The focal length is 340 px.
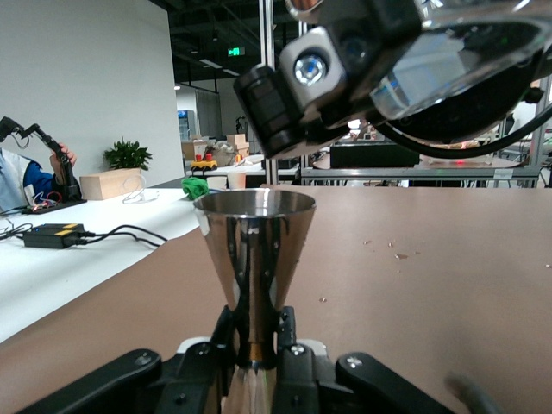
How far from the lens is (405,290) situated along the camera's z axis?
1.512ft

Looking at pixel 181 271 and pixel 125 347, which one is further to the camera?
pixel 181 271

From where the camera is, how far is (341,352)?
33.8 cm

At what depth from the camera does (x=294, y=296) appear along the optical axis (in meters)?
0.456

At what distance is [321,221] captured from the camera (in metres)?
0.821

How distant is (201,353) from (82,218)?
102.0 cm

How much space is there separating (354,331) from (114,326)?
0.929 feet

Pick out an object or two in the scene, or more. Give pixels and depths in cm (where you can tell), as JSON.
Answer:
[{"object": "tilted transparent cup", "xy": [466, 60]}, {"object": "metal cup", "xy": [254, 246], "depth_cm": 11.2}]

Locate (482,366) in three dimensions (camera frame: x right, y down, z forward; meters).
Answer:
(0.190, 0.146, 0.309)

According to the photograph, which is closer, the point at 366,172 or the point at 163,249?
the point at 163,249

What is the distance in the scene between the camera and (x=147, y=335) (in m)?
0.377

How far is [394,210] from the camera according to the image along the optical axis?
2.917ft

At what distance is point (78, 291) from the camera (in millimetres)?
513

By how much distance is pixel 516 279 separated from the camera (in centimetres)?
48.1

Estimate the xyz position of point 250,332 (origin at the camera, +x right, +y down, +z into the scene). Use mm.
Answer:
(-11, 48, 131)

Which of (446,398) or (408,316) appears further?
(408,316)

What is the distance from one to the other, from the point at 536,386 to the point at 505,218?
1.962 ft

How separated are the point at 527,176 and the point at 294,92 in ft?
6.354
